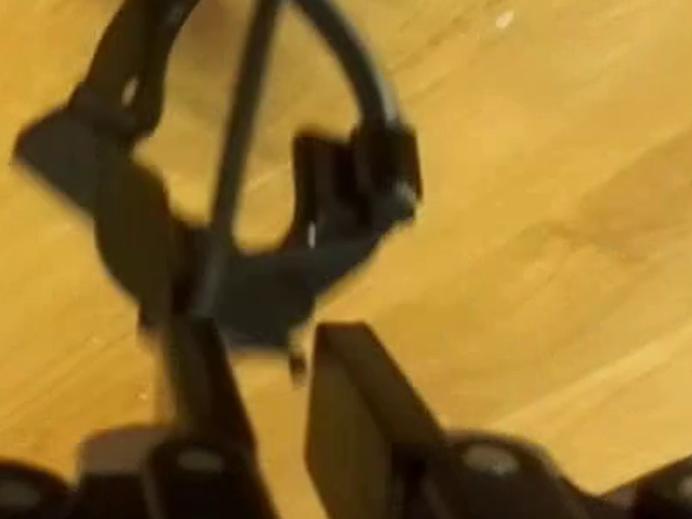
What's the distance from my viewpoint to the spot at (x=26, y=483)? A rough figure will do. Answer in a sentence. The distance between the lens and the spot at (x=26, y=483) is 11 centimeters.
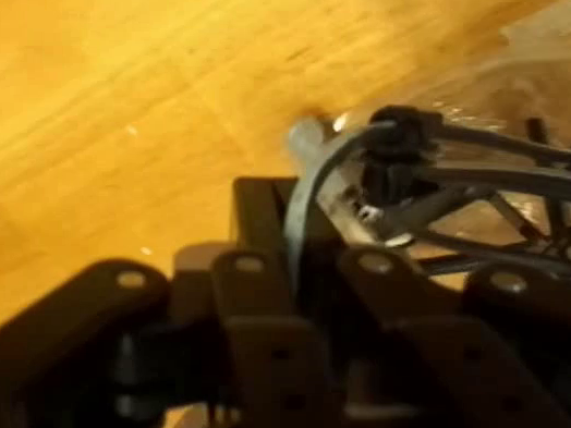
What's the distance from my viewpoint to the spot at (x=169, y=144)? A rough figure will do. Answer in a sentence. The distance between the lens and the spot at (x=169, y=144) is 39 centimeters.
